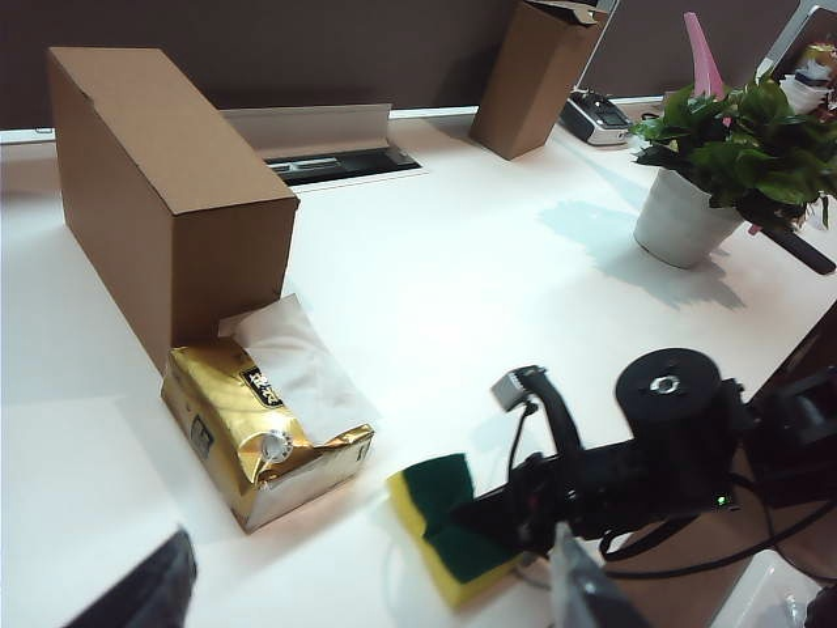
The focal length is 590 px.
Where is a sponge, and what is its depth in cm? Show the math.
Pixel: (466, 561)
Opposite edges: (419, 464), (485, 587)
Size in pixels = √((485 − 419)² + (587 − 464)²) = 140 px
Actual size ≈ 10.0 cm
Distance = focal length × actual size ÷ size in pixels = 590 × 10.0 ÷ 140 = 42.1 cm
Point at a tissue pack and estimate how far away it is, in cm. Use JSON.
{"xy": [251, 444], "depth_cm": 40.2}
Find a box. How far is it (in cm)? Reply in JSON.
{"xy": [181, 219], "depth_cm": 37.7}
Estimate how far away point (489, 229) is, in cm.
85.7
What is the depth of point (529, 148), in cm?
111.6
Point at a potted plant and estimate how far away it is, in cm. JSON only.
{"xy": [739, 157], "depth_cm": 79.2}
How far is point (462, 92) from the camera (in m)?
1.102
